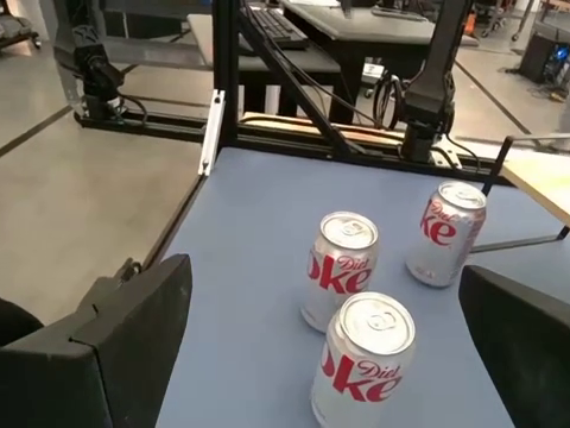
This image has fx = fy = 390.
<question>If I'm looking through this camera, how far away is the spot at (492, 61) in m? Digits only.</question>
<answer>4.92</answer>
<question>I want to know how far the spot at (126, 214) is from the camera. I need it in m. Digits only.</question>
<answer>1.84</answer>
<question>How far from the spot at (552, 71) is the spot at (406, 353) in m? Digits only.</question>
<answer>5.27</answer>
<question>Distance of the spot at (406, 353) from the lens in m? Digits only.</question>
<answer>0.26</answer>
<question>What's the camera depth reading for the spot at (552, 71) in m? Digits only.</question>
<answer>4.25</answer>
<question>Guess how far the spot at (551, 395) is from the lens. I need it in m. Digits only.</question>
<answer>0.07</answer>
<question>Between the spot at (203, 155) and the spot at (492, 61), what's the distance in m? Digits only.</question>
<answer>5.47</answer>
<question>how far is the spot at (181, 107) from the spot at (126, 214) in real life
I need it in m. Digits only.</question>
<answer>1.31</answer>
